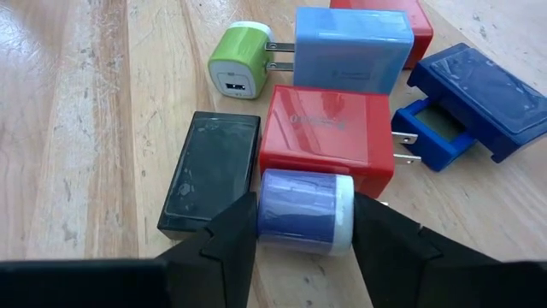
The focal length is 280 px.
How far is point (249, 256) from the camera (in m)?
0.086
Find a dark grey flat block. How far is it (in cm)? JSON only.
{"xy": [212, 172], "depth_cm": 12.1}
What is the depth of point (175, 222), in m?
0.111
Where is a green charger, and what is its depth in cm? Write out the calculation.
Position in the image: (241, 70)
Endpoints: (229, 95), (252, 21)
Apparent size = √((252 - 229)² + (95 - 21)²) = 77 px
True size ≈ 4.4 cm
Depth = focal length × true size / apparent size = 280 × 4.4 / 77 = 16.0 cm
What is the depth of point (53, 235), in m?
0.124
